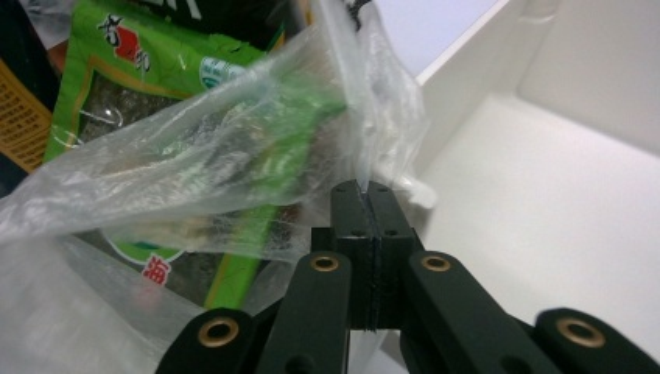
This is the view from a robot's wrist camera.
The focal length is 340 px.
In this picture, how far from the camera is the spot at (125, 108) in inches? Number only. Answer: 5.1
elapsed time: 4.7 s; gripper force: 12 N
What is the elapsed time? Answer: 4.7 s
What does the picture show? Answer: A black gripper pinches a clear plastic bag over green food packaging, beside an empty white container.
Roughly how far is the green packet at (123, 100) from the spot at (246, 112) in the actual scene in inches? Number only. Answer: 2.1
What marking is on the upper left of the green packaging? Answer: It has red and white lettering that looks like Chinese characters.
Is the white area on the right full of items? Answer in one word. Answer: No
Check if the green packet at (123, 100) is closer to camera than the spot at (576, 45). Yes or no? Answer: yes
